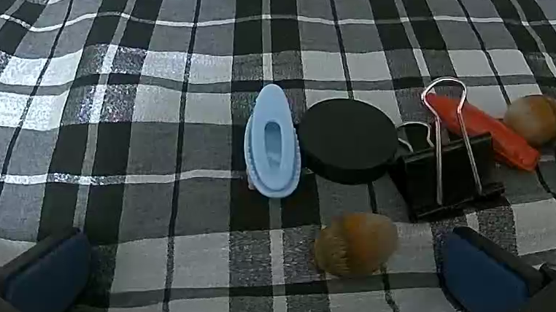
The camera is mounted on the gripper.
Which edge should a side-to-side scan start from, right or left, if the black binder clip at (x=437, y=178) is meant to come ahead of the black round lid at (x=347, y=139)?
right
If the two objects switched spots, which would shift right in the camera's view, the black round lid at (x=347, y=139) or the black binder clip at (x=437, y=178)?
the black round lid
